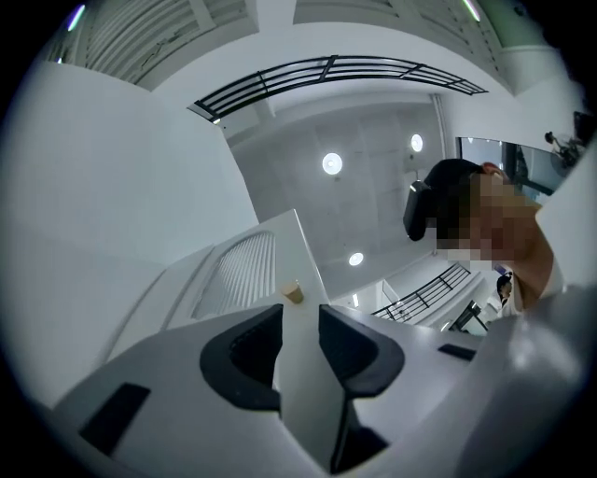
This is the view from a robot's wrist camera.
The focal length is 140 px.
**Question:** Compared with the point at <405, 145>, is the knob seen at <292, 293> closer to the camera? Return JSON.
**Answer:** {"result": true}

**Question:** Is the separation between the point at <302, 109> and the camera under 1 meter? Return JSON.
**Answer:** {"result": false}

**Question:** Estimate the camera's range to the point at <381, 147>. Measure in m. Return JSON.
**Answer:** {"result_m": 3.8}

**Question:** What's the length of the vector from the point at <353, 295> to the knob seen at <292, 293> (m)? Return JSON.
**Answer:** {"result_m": 7.4}

